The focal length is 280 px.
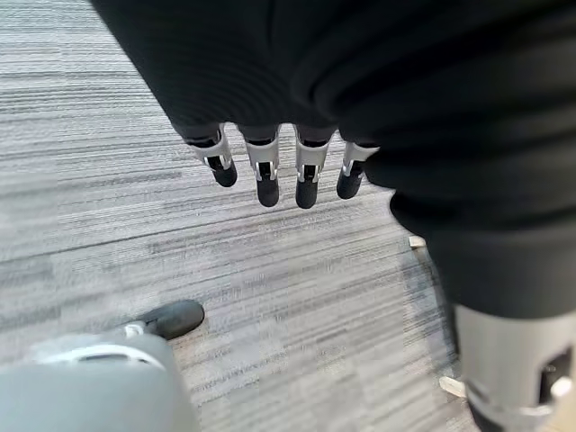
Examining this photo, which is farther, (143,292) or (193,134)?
(143,292)

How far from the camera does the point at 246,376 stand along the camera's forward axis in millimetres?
540

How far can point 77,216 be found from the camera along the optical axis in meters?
0.460

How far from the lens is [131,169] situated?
48.4cm

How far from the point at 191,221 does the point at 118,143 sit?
0.176m

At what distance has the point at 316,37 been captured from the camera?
5.0 centimetres

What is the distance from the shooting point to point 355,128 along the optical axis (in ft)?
0.206

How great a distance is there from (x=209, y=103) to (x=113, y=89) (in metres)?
0.536

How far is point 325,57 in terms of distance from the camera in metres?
0.052

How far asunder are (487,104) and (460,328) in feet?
0.170

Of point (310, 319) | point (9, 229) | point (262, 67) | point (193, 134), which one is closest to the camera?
point (262, 67)

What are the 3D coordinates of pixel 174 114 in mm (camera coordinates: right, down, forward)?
(-36, -35, 84)

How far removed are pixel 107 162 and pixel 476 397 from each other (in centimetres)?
56.3

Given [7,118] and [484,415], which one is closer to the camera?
[484,415]

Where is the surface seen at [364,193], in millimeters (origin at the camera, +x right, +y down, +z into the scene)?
(158, -88, 638)

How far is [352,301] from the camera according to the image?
625 mm

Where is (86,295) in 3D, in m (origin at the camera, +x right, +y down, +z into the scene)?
(-0.339, 0.103, 0.459)

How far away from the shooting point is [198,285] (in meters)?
0.514

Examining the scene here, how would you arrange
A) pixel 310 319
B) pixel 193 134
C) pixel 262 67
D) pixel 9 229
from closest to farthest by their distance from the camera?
pixel 262 67 < pixel 193 134 < pixel 9 229 < pixel 310 319

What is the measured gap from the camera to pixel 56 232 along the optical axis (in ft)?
1.472

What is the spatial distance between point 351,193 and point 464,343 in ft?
0.389

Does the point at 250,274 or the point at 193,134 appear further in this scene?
the point at 250,274
